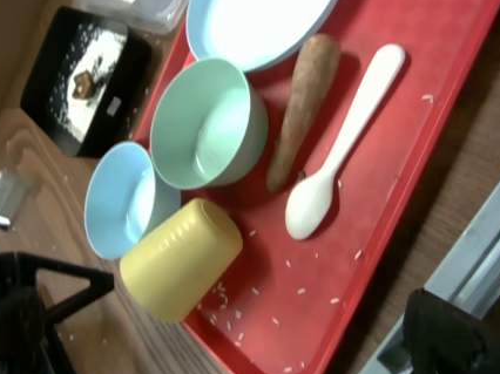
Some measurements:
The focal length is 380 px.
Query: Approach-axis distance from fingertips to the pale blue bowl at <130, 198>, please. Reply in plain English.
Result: The along-axis distance from the fingertips to the pale blue bowl at <130, 198> works out to 313 millimeters.
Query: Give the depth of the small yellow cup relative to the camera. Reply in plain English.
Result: The small yellow cup appears at a camera distance of 290 millimeters.
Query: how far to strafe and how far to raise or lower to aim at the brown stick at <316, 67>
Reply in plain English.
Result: For a straight-on approach to the brown stick, shift the end effector 68 millimeters right and 22 millimeters up.
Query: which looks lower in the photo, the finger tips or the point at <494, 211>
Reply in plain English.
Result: In the photo, the finger tips appear lower than the point at <494, 211>.
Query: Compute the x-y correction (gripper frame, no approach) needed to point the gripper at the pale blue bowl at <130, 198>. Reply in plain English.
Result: In the gripper frame, pointing the fingers straight at the pale blue bowl at <130, 198> calls for a shift of 108 millimeters left and 144 millimeters down.
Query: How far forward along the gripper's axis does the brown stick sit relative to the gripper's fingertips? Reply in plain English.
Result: Only counting the approach direction, the brown stick is forward of the fingertip plane by 218 millimeters.
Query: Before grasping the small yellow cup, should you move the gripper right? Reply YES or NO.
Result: NO
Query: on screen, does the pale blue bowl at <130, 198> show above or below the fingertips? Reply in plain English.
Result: The pale blue bowl at <130, 198> appears above the fingertips in the photo.
